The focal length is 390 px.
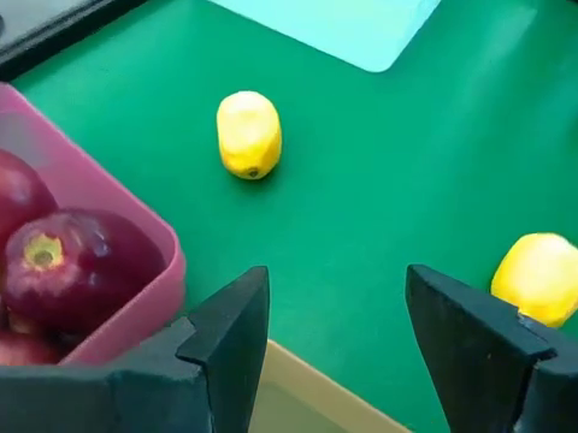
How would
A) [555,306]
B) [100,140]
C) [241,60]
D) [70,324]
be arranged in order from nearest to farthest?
[70,324]
[555,306]
[100,140]
[241,60]

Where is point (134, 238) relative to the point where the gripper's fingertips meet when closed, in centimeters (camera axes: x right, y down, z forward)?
(-9.5, -0.8, 10.0)

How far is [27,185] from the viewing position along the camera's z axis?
0.216 m

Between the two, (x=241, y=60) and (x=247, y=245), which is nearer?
(x=247, y=245)

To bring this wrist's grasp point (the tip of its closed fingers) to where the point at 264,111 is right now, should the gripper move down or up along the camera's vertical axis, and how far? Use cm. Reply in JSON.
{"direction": "up", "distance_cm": 9.6}

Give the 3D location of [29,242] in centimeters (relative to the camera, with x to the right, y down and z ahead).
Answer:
(-12.2, 1.2, 18.5)

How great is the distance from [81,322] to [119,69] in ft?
0.847

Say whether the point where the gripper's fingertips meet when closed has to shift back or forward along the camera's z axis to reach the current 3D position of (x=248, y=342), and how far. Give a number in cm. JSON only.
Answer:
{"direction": "back", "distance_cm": 2.7}

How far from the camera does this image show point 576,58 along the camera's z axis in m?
0.394

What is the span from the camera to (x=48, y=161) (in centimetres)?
26.5

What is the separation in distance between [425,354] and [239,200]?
0.716 ft

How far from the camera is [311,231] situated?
282 mm

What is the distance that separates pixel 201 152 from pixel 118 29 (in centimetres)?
18.2

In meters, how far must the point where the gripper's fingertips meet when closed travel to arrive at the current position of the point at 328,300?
0.153

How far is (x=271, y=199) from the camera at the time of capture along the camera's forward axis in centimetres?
29.5

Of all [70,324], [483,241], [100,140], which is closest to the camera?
[70,324]

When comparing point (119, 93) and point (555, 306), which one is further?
point (119, 93)

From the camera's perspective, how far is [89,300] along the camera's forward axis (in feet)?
0.612

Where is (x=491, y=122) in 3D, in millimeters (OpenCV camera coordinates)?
(182, -85, 344)

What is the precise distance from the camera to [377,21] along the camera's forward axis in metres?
0.325

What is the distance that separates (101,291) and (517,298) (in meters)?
0.229

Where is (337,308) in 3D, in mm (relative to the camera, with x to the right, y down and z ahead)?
(32, 60, 254)

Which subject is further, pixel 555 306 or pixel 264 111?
pixel 264 111

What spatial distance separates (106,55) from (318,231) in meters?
0.266

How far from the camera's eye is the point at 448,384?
0.265ft

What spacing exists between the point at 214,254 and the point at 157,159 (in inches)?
3.82

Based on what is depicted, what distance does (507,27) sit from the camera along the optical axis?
1.366ft
